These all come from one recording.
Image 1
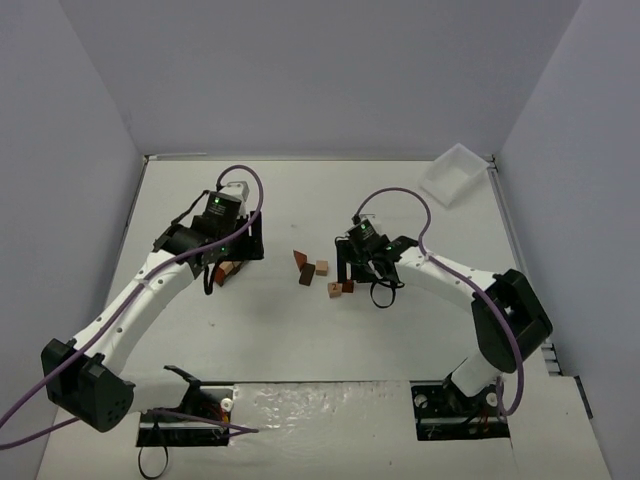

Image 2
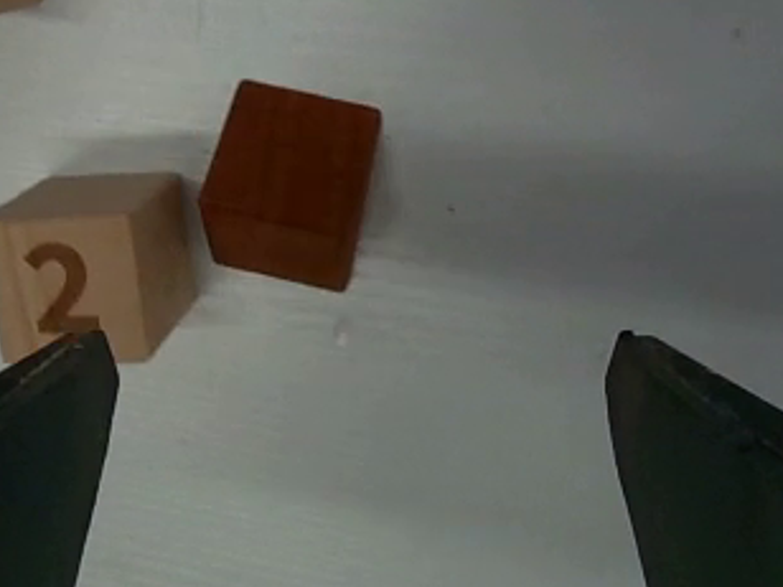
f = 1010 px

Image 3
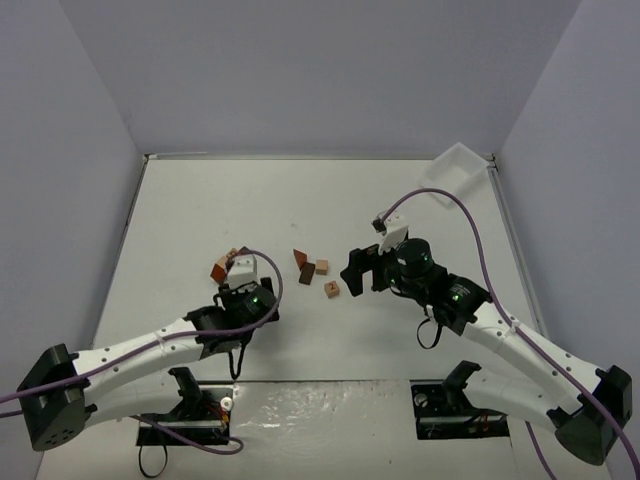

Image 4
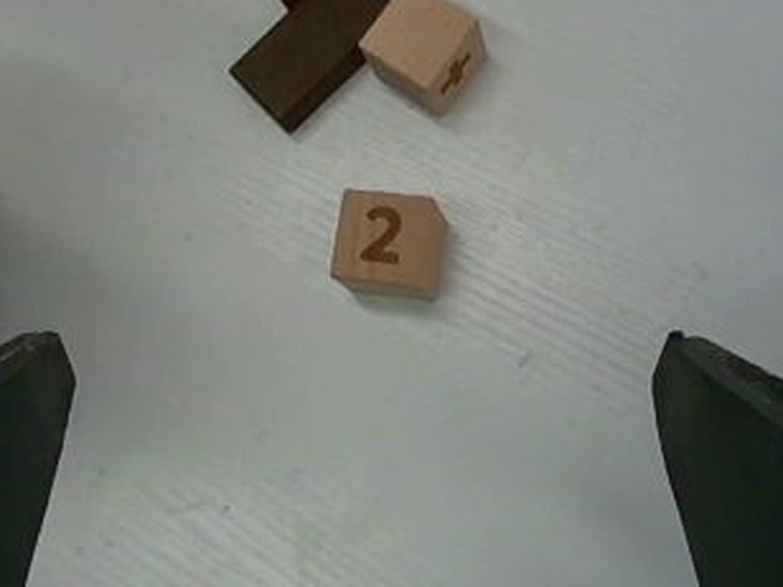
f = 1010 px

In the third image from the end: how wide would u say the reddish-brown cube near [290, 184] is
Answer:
3.1 centimetres wide.
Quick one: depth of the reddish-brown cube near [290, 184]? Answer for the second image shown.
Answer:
It's about 19.0 centimetres away.
